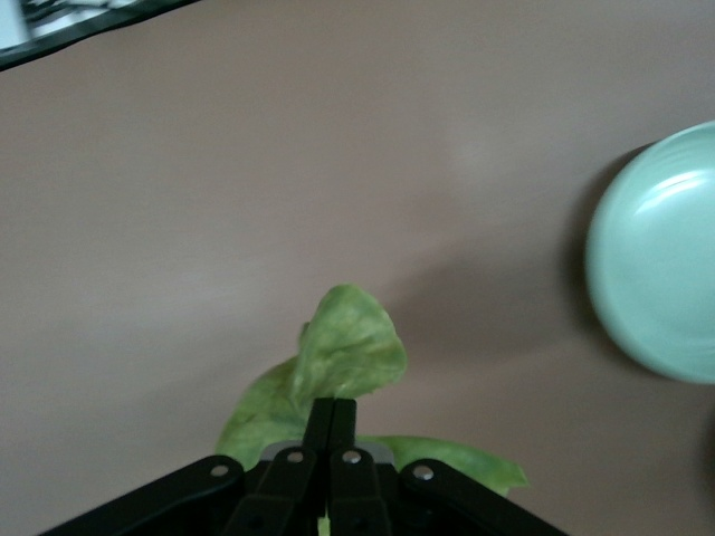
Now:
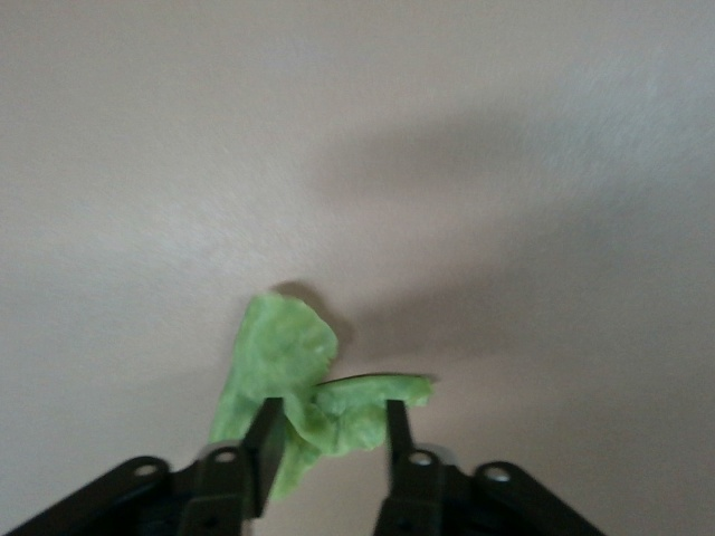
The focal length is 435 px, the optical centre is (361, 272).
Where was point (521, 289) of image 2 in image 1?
[262, 325]
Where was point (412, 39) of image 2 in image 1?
[189, 194]
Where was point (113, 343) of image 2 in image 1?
[34, 365]
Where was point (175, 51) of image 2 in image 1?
[68, 205]
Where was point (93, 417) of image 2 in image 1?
[20, 411]
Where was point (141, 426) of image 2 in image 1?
[49, 416]
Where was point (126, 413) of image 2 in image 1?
[41, 408]
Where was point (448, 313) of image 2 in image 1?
[222, 340]
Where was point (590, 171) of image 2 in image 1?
[291, 257]
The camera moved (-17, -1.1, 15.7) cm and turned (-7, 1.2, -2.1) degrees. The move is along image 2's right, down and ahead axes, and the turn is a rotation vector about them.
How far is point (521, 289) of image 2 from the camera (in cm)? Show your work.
Match in image 1: (262, 325)
Lens distortion: small
Corrected for the turn = (262, 325) rotated by (7, -1.2, 2.1) degrees = (252, 268)
Disparity in x = 252 - 521 = -269 px
Pixels from centre = 252 - 361 = -109 px
Depth = (focal length * move right - pixels from centre * move ahead) / disparity = (435 * (-17) - (-109) * 15.7) / (-269) = (-7395 - (-1711.3)) / (-269) = -5683.7 / (-269) = 21.1 cm
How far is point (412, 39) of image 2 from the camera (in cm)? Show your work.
Match in image 1: (189, 194)
Lens distortion: small
Corrected for the turn = (189, 194) rotated by (7, -1.2, 2.1) degrees = (177, 130)
Disparity in x = 177 - 412 = -235 px
Pixels from centre = 177 - 361 = -184 px
Depth = (focal length * move right - pixels from centre * move ahead) / disparity = (435 * (-17) - (-184) * 15.7) / (-235) = (-7395 - (-2888.8)) / (-235) = -4506.2 / (-235) = 19.2 cm
